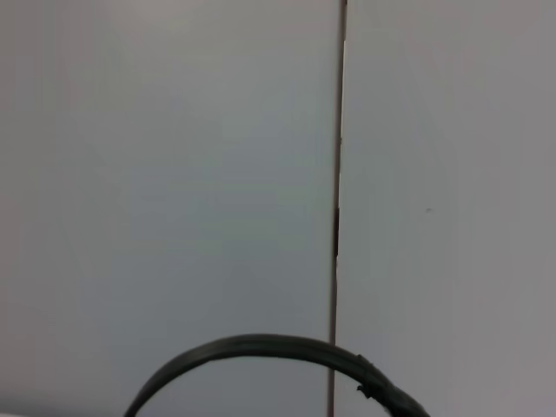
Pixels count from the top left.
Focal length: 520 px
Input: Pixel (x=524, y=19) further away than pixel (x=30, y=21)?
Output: Nope.
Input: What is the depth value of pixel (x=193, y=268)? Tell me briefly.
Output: The camera is separated from pixel (x=193, y=268) by 19.3 inches.
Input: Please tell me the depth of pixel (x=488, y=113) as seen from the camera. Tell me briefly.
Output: The estimated depth of pixel (x=488, y=113) from the camera is 16.9 inches.
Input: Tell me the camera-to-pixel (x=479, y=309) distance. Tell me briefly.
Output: Pixel (x=479, y=309) appears at a camera distance of 16.8 inches.
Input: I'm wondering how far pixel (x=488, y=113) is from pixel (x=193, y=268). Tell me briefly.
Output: The 3D distance between pixel (x=193, y=268) and pixel (x=488, y=113) comes to 11.4 inches.
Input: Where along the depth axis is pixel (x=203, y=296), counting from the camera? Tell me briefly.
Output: Pixel (x=203, y=296) sits 19.2 inches from the camera.
